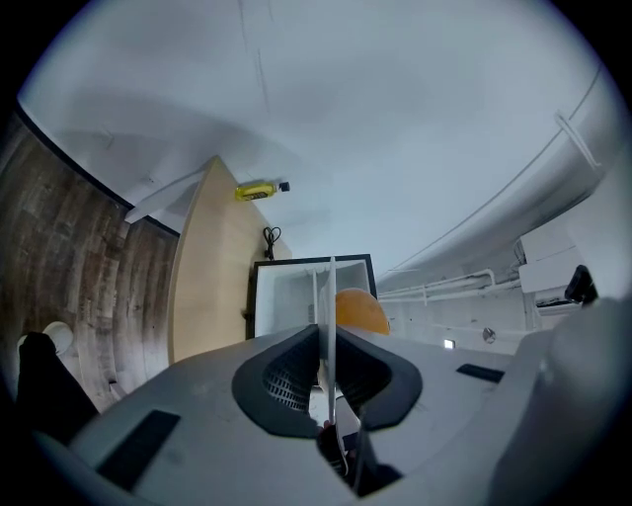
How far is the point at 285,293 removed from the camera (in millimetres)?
703

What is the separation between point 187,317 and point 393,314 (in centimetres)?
497.9

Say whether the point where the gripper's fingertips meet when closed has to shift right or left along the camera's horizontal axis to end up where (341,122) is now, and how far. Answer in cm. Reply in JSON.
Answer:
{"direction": "right", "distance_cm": 5.2}

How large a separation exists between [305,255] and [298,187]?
0.788 m

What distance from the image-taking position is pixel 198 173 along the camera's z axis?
0.403 metres

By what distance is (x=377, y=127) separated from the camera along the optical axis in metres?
0.331

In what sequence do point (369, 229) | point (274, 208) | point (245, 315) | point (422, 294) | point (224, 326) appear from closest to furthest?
point (224, 326), point (245, 315), point (274, 208), point (369, 229), point (422, 294)

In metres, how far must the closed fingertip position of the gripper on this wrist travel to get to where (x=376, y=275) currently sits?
2.713

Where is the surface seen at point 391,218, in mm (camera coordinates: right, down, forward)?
(426, -194, 808)

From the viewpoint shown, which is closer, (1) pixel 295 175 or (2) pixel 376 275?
(1) pixel 295 175

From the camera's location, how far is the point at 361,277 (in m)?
0.526

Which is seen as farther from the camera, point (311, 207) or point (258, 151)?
point (311, 207)

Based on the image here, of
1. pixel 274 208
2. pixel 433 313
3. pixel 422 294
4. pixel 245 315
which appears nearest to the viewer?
pixel 245 315

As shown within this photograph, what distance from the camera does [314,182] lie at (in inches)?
21.20

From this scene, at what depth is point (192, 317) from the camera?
0.262 metres

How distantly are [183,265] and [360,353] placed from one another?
1.231 feet

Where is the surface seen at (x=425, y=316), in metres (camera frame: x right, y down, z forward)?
(2.558, 1.557, 2.968)

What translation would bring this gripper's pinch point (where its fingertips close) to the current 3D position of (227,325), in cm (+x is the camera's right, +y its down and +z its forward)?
(-28.2, 16.9, 27.2)

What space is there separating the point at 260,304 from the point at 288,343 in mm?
496

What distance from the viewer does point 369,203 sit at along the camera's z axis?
67.3cm

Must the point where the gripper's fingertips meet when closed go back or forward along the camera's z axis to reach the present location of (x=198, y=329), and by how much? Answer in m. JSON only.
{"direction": "forward", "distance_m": 0.164}

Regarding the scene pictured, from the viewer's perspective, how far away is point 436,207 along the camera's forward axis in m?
0.682

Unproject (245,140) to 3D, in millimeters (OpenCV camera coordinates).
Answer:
(-212, -323, 348)

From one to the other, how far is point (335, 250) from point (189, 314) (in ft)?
3.505

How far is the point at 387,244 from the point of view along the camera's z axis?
118.5cm

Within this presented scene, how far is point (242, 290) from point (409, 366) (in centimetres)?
54.8

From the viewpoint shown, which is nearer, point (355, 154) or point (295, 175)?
point (355, 154)
